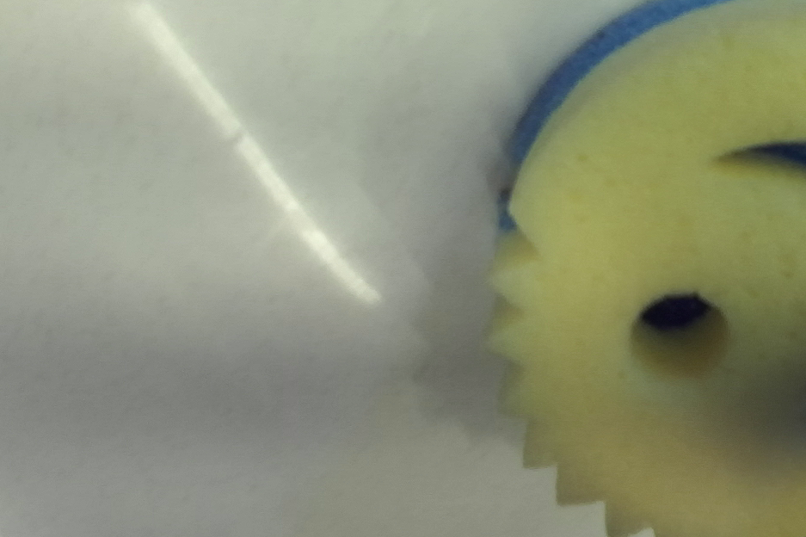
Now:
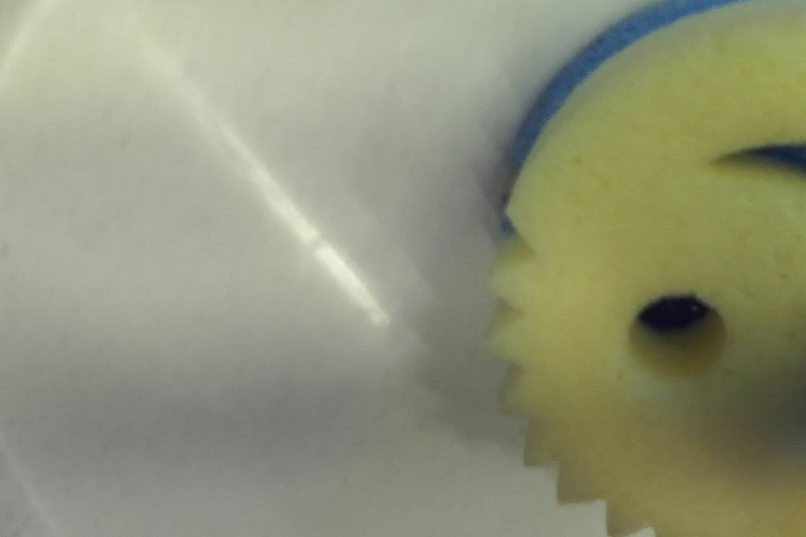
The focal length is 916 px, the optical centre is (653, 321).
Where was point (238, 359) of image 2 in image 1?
[134, 289]
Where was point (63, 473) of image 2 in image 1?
out of view
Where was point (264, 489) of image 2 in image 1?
[164, 428]
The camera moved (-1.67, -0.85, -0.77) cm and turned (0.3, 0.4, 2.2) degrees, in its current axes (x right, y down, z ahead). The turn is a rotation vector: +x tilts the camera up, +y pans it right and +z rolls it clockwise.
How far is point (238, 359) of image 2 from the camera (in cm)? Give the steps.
In image 1: (134, 289)
Lens distortion: small
With the camera's turn undone = (134, 289) rotated by (-0.3, -0.4, -2.2) degrees = (125, 314)
Shift in x = 125 - 238 = -113 px
Pixels from centre = 125 - 653 = -528 px
Depth = (focal length * move right - pixels from centre * move ahead) / shift = (916 * (-1.67) - (-528) * (-0.77)) / (-113) = (-1529.72 - 406.56) / (-113) = -1936.28 / (-113) = 17.1 cm
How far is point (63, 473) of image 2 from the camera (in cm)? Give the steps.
In image 1: out of view, so can't triangulate
Depth ~ 17.0 cm
